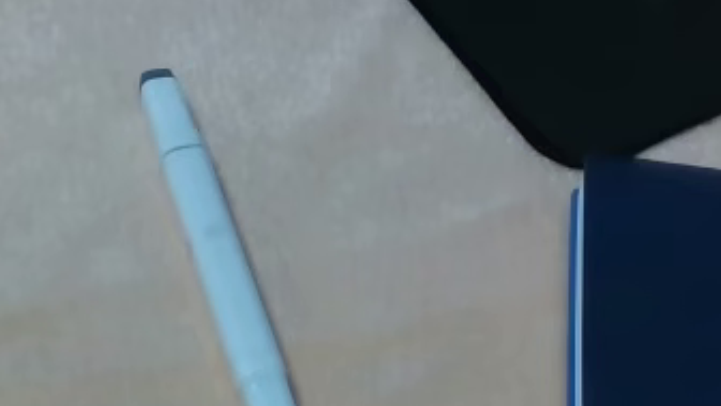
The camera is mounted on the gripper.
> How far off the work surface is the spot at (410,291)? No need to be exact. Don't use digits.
zero millimetres
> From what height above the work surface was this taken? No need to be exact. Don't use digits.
three hundred forty-four millimetres
